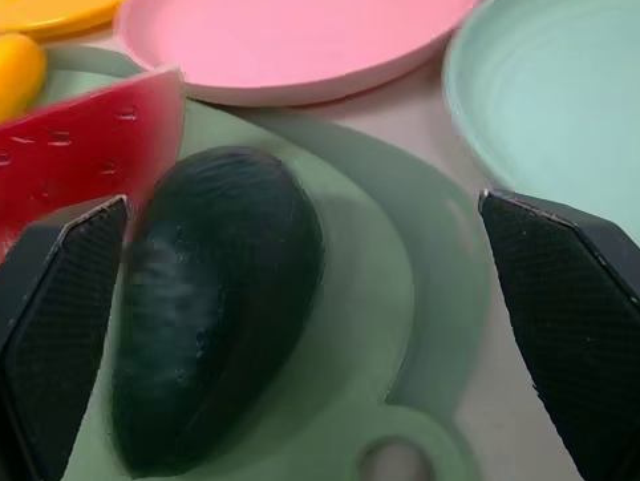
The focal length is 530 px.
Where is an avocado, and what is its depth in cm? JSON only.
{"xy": [223, 263], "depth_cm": 13.4}
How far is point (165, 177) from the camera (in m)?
0.168
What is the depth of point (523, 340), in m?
0.085
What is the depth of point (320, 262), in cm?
15.3
